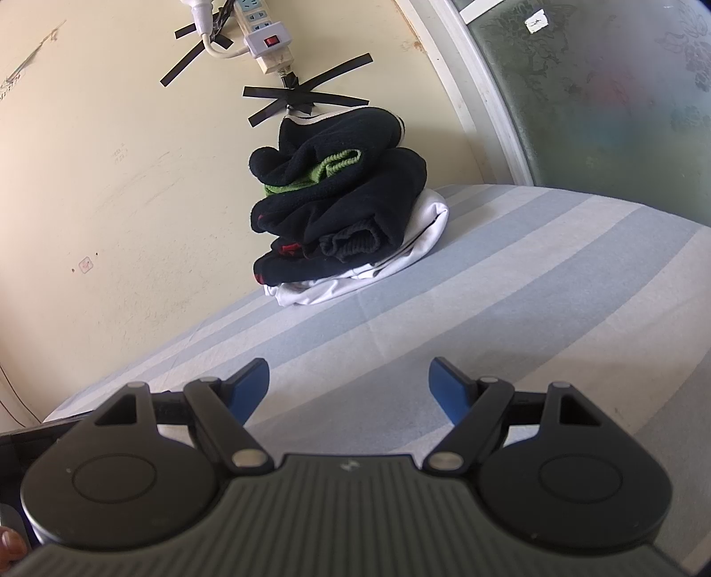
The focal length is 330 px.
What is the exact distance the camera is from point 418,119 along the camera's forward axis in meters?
0.439

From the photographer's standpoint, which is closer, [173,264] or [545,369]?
[545,369]

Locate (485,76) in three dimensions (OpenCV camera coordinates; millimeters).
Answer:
(207, -348, 416)

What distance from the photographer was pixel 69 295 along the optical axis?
44.5 cm

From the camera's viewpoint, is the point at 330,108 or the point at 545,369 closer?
the point at 545,369

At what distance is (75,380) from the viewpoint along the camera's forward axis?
0.498 metres

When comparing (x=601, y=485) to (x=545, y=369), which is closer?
(x=601, y=485)

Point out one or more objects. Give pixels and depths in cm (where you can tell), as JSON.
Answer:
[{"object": "power strip", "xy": [275, 61], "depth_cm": 37.8}, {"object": "frosted window", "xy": [599, 89]}, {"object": "striped bed sheet", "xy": [533, 289]}]

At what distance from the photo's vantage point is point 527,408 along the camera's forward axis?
80mm

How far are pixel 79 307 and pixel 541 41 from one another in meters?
0.925

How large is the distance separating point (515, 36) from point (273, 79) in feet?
1.331

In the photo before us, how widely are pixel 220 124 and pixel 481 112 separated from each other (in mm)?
397

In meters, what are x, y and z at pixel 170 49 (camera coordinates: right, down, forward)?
(-0.277, -0.371, 0.342)

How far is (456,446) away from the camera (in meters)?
0.064

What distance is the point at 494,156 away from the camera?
47.8 centimetres

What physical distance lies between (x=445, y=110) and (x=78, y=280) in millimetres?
677

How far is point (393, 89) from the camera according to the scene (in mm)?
417

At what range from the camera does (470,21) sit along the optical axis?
0.380m
